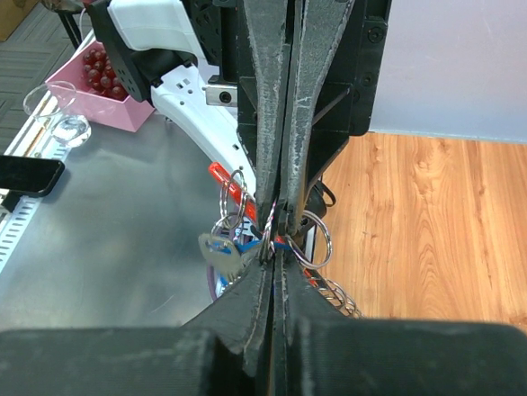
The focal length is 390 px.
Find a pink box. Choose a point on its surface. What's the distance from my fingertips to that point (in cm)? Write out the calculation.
Where the fingertips would meet: at (258, 260), depth ≈ 14.9 cm
Pink box: at (122, 114), depth ≈ 69.4 cm
Forward = object depth - fingertip depth = 69.4 - 14.9 = 54.5 cm
Right of the fingertips ≈ -26.7 cm
Down from the fingertips ≈ -19.7 cm
Total distance = √(forward² + right² + down²) = √(54.5² + (-26.7)² + (-19.7)²) = 63.8 cm
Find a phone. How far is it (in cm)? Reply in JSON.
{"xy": [27, 175], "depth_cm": 66.9}
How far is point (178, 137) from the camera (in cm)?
71.8
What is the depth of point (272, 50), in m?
0.123
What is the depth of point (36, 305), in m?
0.553
